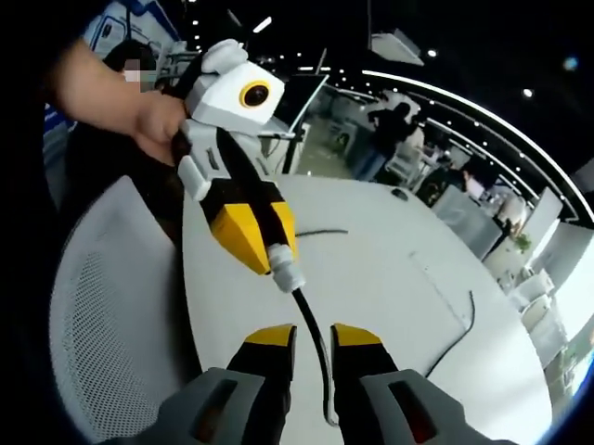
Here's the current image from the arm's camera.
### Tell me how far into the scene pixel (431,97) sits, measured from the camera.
Somewhere near 327.5cm.

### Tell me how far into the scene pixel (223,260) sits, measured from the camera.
Somewhere near 33.2cm.

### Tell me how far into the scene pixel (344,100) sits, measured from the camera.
Somewhere near 414.0cm.

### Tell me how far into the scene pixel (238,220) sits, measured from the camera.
Somewhere near 11.6cm.

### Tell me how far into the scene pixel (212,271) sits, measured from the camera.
Somewhere near 30.6cm.

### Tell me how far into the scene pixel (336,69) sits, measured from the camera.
Somewhere near 393.6cm.

